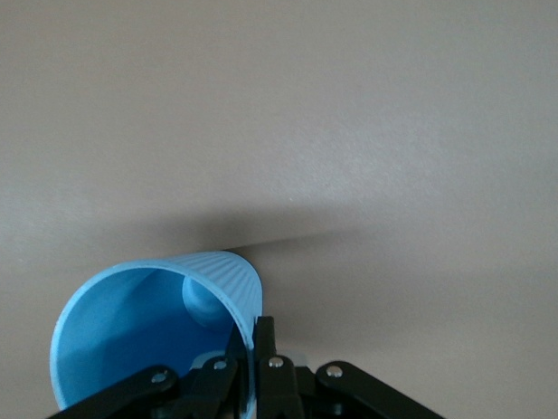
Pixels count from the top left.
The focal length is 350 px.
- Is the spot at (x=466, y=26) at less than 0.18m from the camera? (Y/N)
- N
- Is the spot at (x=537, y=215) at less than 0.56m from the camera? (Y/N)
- Y
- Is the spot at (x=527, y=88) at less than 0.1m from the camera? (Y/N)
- N
